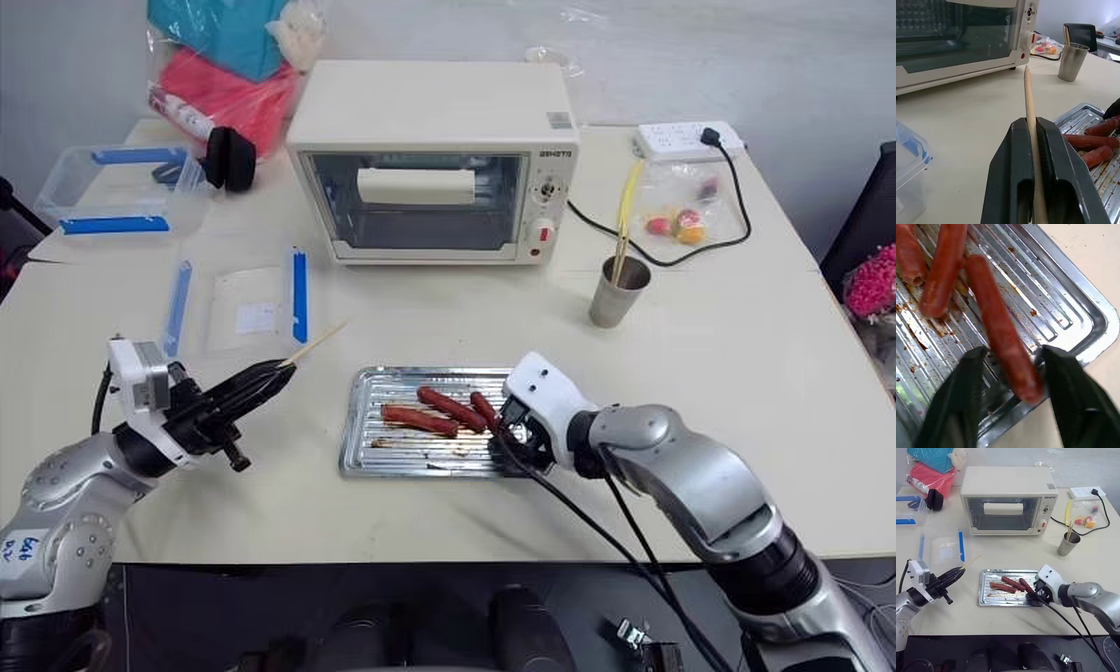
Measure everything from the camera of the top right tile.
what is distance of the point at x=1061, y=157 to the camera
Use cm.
6.5 cm
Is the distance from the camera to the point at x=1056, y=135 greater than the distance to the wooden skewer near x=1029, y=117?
no
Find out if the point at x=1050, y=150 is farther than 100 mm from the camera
no
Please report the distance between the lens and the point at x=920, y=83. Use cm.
32.2 cm
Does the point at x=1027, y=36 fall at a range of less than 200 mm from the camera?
no
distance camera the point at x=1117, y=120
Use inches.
11.7 in
